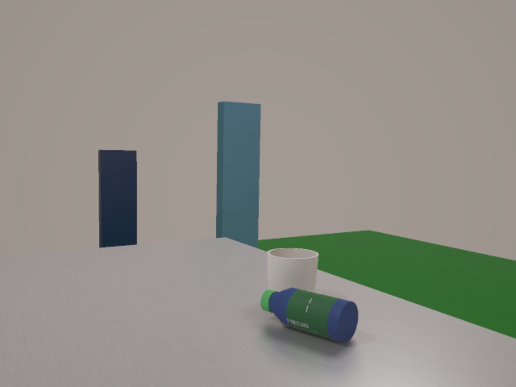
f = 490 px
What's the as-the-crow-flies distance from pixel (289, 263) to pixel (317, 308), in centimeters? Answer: ~11.9 cm.
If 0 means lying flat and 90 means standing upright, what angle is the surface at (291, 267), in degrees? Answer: ~87°.
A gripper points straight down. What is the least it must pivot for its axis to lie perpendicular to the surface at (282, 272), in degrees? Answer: ~87°.
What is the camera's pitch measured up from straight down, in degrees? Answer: ~85°.
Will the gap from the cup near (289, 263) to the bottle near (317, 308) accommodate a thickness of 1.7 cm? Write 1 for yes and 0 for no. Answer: 1
